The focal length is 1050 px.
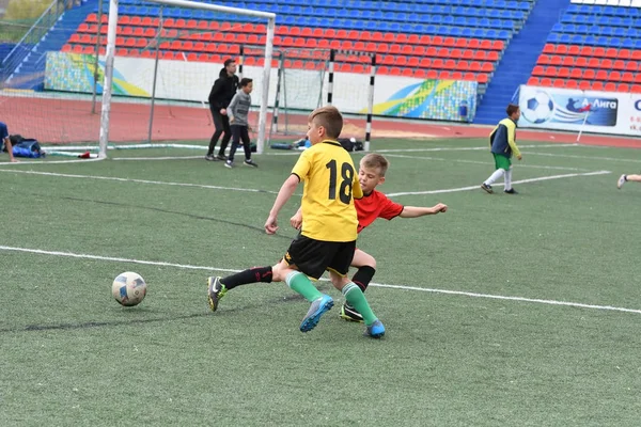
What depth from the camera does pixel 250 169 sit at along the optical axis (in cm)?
1786

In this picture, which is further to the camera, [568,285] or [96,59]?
[96,59]

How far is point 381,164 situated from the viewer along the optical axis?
22.1 feet

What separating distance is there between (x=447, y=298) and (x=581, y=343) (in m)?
1.44

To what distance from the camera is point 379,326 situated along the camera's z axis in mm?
6309

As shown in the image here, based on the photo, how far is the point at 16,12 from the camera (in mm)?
22844

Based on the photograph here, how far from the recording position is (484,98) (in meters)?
36.7

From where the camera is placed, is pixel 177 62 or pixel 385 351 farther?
pixel 177 62

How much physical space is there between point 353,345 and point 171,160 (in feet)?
40.7

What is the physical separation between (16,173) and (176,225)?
181 inches

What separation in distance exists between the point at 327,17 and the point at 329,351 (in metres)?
36.3

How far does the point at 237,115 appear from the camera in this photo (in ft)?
59.6

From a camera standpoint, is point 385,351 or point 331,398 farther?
point 385,351

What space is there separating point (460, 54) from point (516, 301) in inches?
1228

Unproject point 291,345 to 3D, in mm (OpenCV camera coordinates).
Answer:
(-168, 754, 5996)

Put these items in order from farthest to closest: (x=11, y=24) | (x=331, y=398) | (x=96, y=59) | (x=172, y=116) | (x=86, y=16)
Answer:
1. (x=86, y=16)
2. (x=172, y=116)
3. (x=96, y=59)
4. (x=11, y=24)
5. (x=331, y=398)

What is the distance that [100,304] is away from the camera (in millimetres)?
6711

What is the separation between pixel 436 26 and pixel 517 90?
589 centimetres

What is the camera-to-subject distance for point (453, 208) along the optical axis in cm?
1382

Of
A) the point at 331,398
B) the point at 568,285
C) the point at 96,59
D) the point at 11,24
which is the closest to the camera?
the point at 331,398

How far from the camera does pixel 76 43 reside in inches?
999

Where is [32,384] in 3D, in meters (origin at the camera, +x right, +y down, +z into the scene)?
(-1.33, 0.79, 4.84)

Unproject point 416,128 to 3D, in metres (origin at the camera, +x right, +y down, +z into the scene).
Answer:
(3.11, -2.76, 34.09)
